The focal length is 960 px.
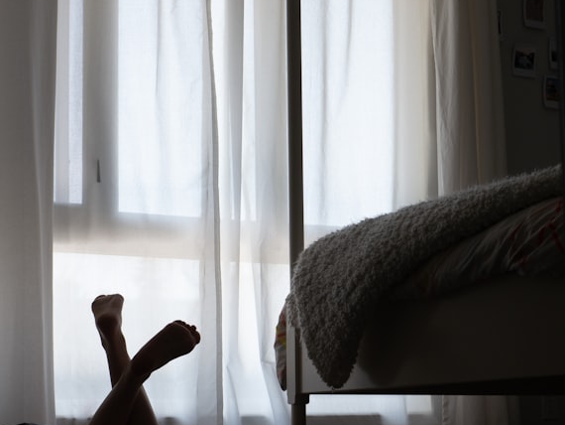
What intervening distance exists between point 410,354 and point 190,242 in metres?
1.13

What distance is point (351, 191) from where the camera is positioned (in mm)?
2758

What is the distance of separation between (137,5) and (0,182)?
23.6 inches

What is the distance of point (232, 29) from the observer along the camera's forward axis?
263 cm

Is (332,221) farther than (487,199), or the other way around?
(332,221)

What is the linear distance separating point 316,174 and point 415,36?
1.87 feet

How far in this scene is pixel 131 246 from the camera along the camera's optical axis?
247 cm

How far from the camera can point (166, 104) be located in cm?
254

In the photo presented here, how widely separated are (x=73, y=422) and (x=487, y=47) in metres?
1.64

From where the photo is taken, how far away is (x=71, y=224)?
8.04 feet

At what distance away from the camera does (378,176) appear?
9.17 feet

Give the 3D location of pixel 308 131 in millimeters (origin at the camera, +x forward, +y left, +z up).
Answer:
(2722, -75, 229)

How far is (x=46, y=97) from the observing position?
2418mm

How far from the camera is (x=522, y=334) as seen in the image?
123 cm

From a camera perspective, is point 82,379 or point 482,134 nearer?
point 82,379

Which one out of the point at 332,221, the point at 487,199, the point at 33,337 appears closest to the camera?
the point at 487,199

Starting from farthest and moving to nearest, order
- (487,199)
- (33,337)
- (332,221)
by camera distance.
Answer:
(332,221) → (33,337) → (487,199)

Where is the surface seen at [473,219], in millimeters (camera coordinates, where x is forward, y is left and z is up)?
(1325, -266, -10)

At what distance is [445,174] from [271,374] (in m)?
0.81

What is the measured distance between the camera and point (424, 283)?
1400 mm

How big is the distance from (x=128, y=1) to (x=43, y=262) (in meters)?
0.74

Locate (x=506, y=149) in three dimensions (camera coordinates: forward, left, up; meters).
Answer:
(2.97, -0.70, 0.20)
